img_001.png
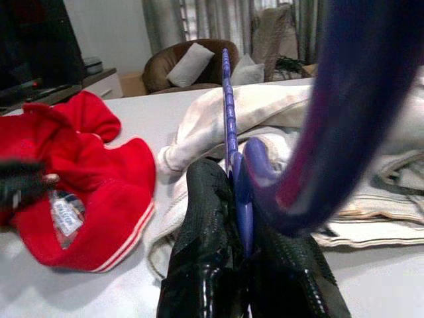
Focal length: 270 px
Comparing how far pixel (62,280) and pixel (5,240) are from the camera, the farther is pixel (5,240).
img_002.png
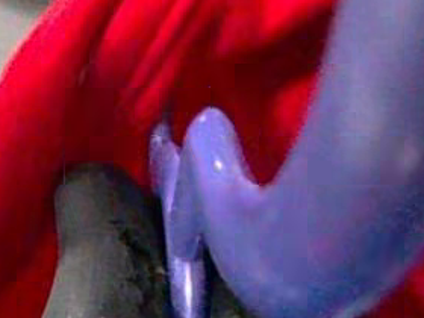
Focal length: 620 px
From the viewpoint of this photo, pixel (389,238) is seventy millimetres away.
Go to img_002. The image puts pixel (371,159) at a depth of seventy millimetres.
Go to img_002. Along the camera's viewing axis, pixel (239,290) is sixty-two millimetres out.
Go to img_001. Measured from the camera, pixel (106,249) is two hundred thirty-five millimetres away.
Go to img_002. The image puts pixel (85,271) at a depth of sixty-four millimetres.
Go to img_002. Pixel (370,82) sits seventy-one millimetres from the camera.
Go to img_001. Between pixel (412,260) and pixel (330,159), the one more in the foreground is pixel (330,159).
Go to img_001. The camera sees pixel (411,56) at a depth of sixty millimetres.
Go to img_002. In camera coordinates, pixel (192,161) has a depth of sixty-seven millimetres.
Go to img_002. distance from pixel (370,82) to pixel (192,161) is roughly twenty-one millimetres
